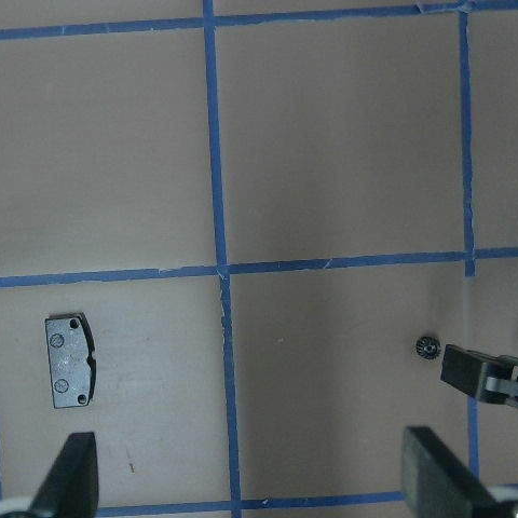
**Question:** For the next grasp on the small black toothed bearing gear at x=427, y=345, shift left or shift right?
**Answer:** Right

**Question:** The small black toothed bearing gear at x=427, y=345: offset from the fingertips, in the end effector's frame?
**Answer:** Right: 202 mm, down: 63 mm, forward: 329 mm

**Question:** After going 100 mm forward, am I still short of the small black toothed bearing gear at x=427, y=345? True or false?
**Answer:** True

